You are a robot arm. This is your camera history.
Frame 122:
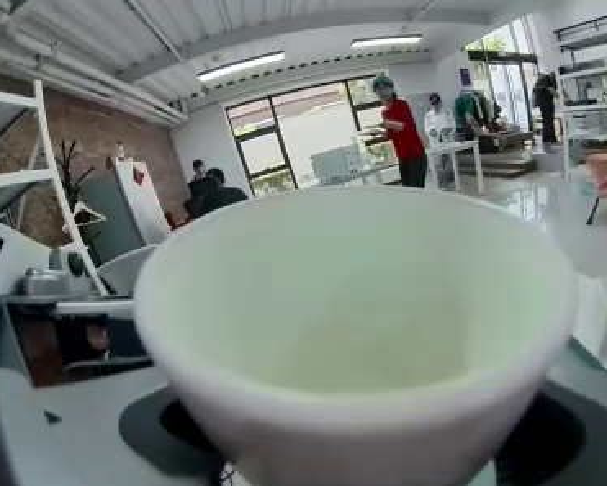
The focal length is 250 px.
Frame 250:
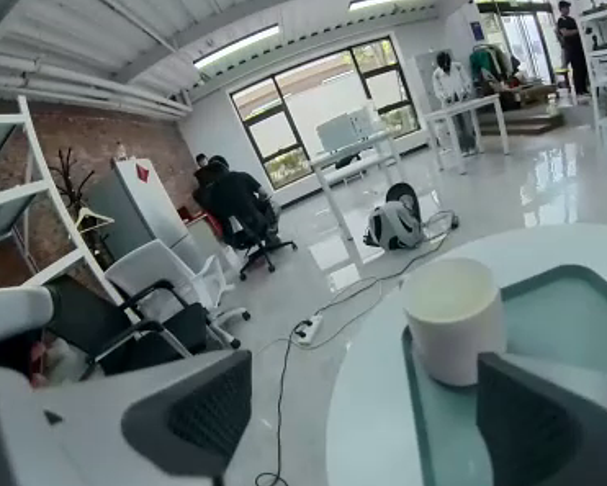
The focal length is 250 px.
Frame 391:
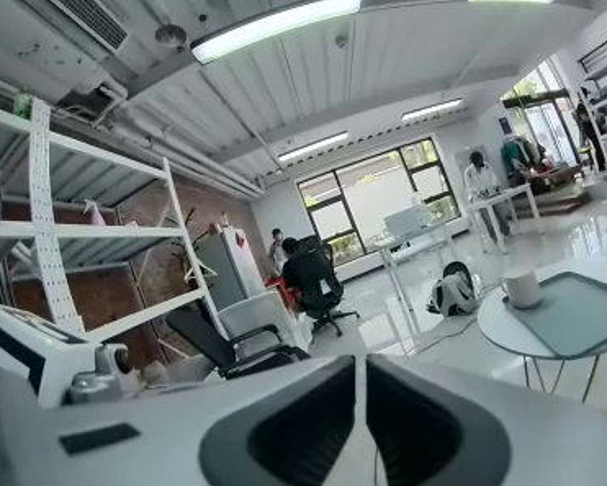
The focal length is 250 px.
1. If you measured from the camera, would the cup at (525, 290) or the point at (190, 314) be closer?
cup at (525, 290)
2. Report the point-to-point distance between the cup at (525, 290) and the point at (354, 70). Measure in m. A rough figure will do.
3.1
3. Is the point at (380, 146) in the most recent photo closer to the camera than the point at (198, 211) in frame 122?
no
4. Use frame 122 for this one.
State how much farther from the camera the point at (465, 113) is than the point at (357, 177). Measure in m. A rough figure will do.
2.1
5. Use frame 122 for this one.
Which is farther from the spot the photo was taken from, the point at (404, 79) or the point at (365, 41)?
point at (404, 79)
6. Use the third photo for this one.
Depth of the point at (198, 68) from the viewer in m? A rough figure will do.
1.7
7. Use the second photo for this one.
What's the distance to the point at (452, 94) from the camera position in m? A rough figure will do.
2.6
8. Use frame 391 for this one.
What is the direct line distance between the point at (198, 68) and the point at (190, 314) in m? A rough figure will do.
1.8
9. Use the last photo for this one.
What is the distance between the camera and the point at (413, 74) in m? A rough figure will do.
2.9
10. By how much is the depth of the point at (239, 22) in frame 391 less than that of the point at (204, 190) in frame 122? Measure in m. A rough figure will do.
1.1
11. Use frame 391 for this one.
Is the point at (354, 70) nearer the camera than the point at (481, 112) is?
yes
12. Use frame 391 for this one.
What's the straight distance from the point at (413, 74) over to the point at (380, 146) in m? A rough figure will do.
1.5
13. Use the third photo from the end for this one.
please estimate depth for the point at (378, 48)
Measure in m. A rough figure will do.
3.9
